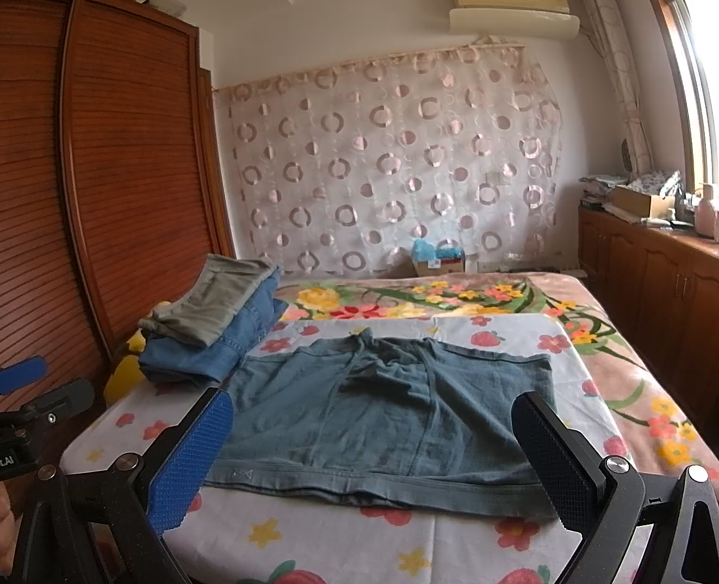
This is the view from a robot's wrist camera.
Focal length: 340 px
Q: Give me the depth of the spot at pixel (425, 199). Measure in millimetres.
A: ~2109 millimetres
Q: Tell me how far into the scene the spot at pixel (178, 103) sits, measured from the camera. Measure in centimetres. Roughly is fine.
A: ~109 centimetres
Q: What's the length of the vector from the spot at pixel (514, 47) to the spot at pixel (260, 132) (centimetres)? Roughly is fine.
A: ~185 centimetres
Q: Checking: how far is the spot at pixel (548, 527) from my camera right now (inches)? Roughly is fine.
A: ~7 inches
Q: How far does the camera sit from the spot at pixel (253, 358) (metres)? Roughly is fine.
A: ~0.51 metres
